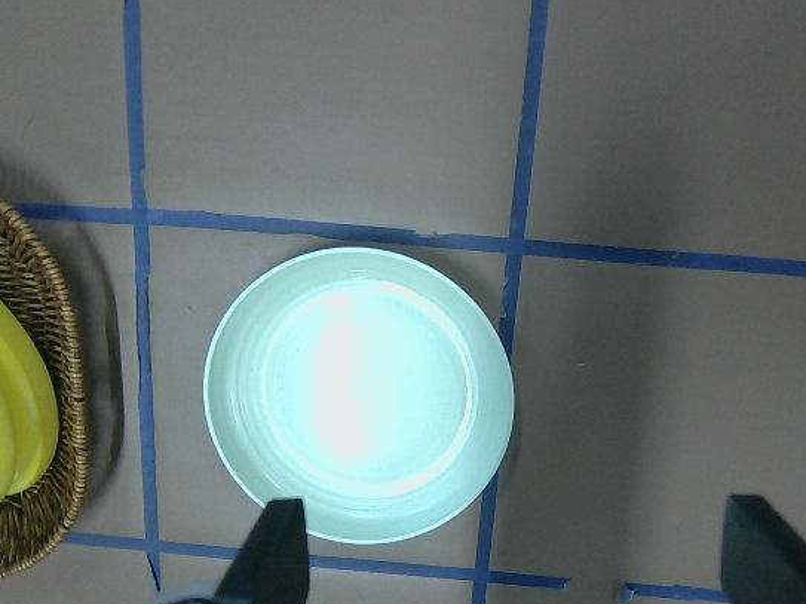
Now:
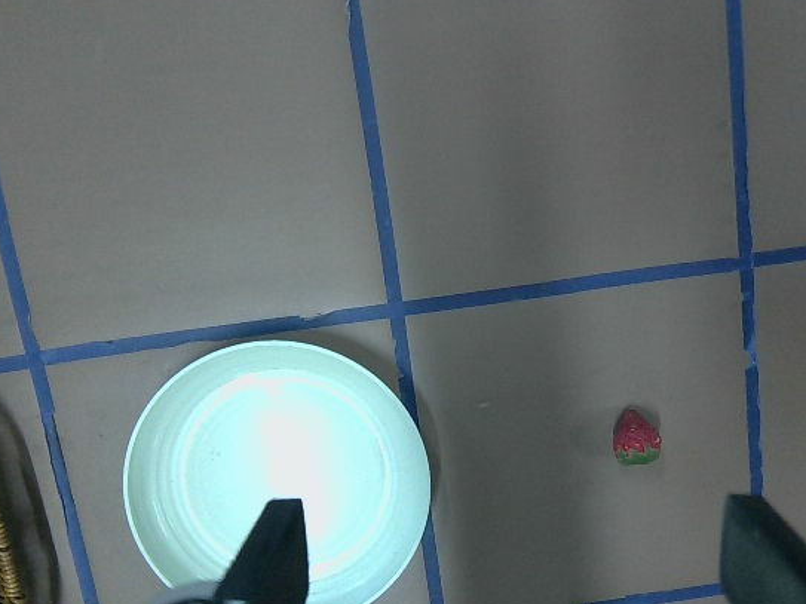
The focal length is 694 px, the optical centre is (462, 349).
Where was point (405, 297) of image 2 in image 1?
[528, 235]
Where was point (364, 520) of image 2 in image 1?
[433, 451]
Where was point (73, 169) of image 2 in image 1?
[217, 26]
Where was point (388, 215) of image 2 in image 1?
[531, 145]
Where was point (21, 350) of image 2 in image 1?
[128, 204]
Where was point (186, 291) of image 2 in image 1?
[305, 180]
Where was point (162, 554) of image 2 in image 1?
[229, 438]
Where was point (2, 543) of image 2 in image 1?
[77, 393]
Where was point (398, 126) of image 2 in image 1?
[565, 51]
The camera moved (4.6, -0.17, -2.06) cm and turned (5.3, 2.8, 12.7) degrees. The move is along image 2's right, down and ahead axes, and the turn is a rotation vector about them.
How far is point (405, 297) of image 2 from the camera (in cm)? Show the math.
In image 1: (528, 235)
Lens distortion: small
Corrected for the turn = (528, 235) rotated by (-5.3, -2.8, -12.7) degrees = (474, 292)
Shift in x = 474 - 405 = 69 px
Pixels from centre = 474 - 462 = 12 px
Depth = (focal length * move right - pixels from centre * move ahead) / shift = (694 * 4.6 - 12 * (-2.06)) / 69 = (3192.4 - (-24.72)) / 69 = 3217.12 / 69 = 46.6 cm
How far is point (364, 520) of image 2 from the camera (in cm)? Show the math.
In image 1: (433, 451)
Lens distortion: small
Corrected for the turn = (433, 451) rotated by (-5.3, -2.8, -12.7) degrees = (429, 525)
Shift in x = 429 - 364 = 65 px
Pixels from centre = 429 - 462 = -33 px
Depth = (focal length * move right - pixels from centre * move ahead) / shift = (694 * 4.6 - (-33) * (-2.06)) / 65 = (3192.4 - 67.98) / 65 = 3124.42 / 65 = 48.1 cm
